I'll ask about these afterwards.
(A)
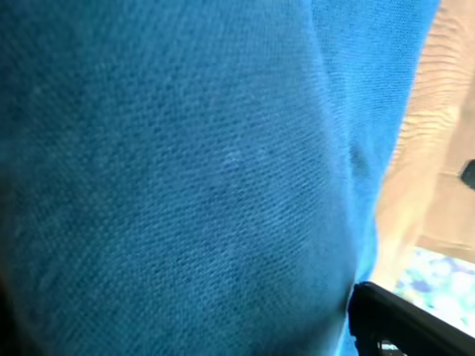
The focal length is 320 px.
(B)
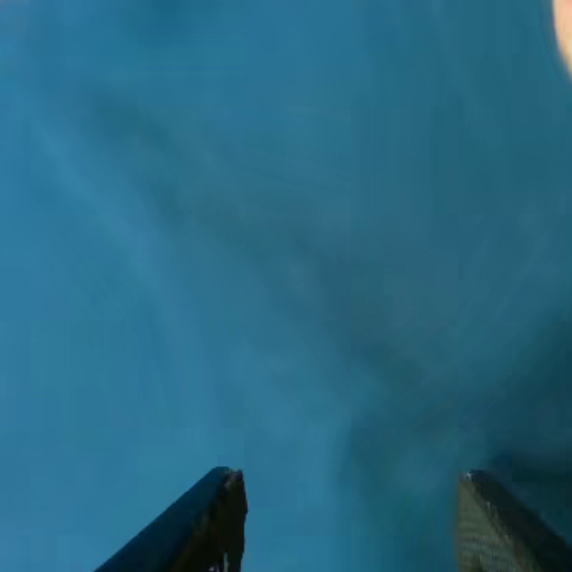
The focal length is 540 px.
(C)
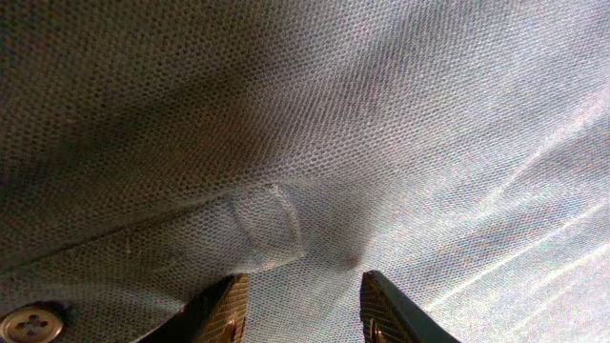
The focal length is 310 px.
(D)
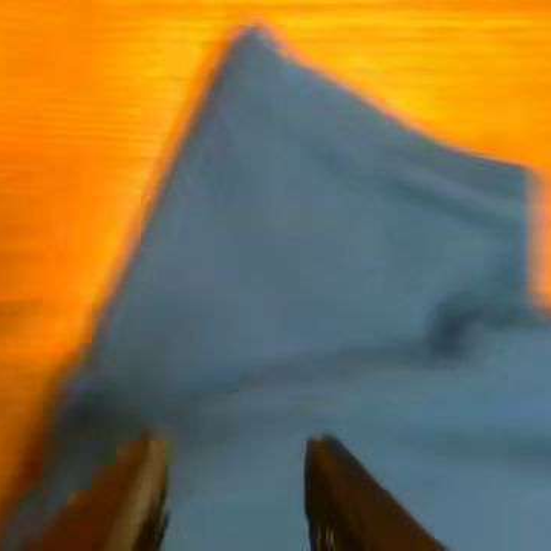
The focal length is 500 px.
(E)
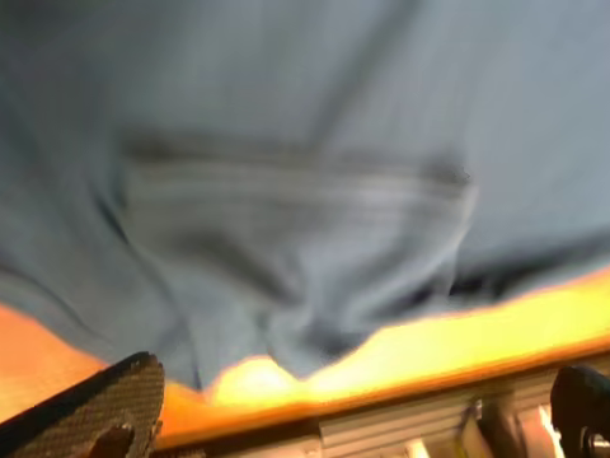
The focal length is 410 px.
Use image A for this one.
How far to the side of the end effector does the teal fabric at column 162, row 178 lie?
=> 0.7 centimeters to the left.
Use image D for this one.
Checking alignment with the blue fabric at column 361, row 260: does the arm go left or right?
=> Right.
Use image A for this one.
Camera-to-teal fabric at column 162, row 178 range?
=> 6.7 centimeters.
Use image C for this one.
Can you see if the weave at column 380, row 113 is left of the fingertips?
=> Nope.
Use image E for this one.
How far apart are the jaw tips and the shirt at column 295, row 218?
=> 12.4 centimeters.
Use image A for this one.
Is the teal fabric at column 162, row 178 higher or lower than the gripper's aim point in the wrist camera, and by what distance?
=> 4.3 centimeters up.
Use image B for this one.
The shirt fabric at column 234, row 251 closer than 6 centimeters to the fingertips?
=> Nope.
